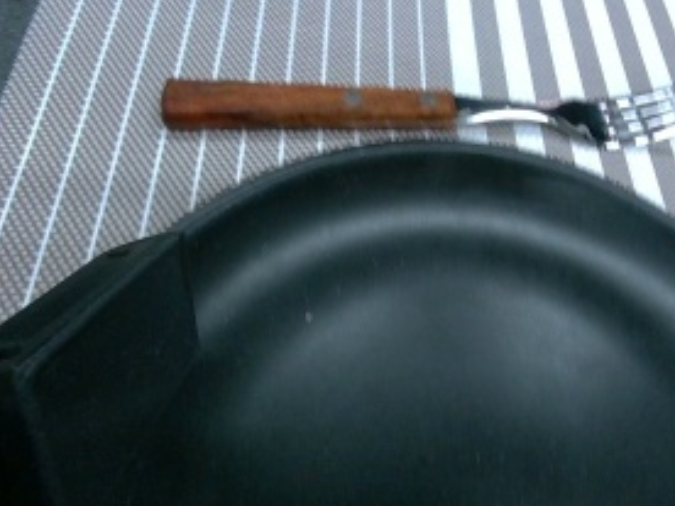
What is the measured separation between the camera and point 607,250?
156 millimetres

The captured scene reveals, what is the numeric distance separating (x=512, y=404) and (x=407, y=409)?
1.17 inches

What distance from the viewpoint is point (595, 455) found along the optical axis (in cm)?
13.8

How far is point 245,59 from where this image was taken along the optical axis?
19.9 centimetres

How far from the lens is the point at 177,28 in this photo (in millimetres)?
203

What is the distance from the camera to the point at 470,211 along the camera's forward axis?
0.524 ft

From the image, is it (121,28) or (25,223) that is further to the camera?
(121,28)

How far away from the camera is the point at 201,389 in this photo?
0.448 ft

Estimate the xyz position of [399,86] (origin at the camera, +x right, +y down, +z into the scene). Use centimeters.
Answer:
(2.4, -6.3, 19.9)

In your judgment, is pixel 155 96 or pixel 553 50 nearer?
pixel 155 96

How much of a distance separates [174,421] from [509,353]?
90 millimetres

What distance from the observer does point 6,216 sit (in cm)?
16.7

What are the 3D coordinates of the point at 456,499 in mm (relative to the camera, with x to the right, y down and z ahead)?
(30, 63, 133)

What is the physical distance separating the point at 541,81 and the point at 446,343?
0.123 m

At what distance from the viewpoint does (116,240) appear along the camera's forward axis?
0.166 meters

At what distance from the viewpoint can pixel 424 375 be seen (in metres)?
0.146

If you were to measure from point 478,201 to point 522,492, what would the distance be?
0.082 m

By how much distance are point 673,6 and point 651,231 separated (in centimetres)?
15.8

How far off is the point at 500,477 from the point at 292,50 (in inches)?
6.41

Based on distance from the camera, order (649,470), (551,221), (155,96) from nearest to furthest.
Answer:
1. (649,470)
2. (551,221)
3. (155,96)

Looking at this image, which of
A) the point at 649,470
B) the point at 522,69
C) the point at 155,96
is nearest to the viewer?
the point at 649,470

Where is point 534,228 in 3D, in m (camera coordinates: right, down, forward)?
(0.061, -0.008, 0.159)

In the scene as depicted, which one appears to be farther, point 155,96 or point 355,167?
point 155,96
